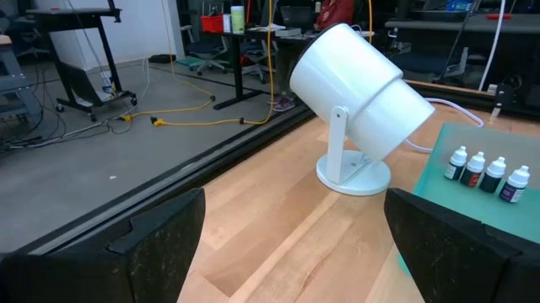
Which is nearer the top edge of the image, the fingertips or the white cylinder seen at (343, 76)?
The white cylinder seen at (343, 76)
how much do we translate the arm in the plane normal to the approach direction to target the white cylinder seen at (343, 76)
Right by 68 millimetres, then up by 34 millimetres
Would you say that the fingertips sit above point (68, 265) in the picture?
Yes
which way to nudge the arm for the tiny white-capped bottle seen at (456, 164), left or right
Right
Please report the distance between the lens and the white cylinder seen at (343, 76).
302 millimetres
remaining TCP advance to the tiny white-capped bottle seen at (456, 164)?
255 millimetres
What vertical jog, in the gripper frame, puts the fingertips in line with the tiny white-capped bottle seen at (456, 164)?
Down by 87 millimetres
